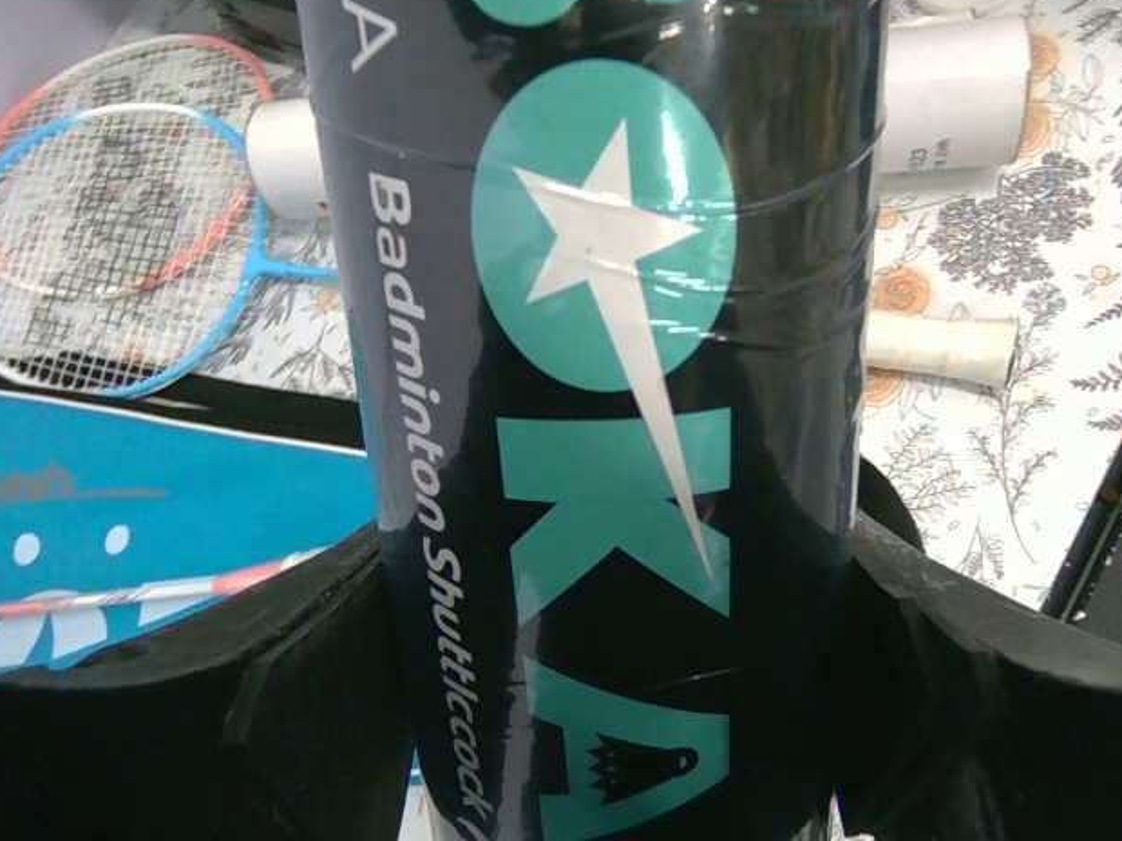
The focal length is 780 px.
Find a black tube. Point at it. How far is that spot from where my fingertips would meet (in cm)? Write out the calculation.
Where the fingertips would meet: at (634, 513), depth ≈ 14.9 cm
Black tube: at (596, 134), depth ≈ 6.5 cm
Ahead = object depth - fingertip depth = 6.5 - 14.9 = -8.4 cm
Right of the fingertips ≈ -0.2 cm
Down from the fingertips ≈ -4.2 cm
Total distance = sqrt(ahead^2 + right^2 + down^2) = sqrt((-8.4)^2 + (-0.2)^2 + (-4.2)^2) = 9.4 cm
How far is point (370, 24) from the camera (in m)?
0.066
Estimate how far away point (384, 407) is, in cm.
8.3
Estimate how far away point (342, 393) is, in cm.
43.3
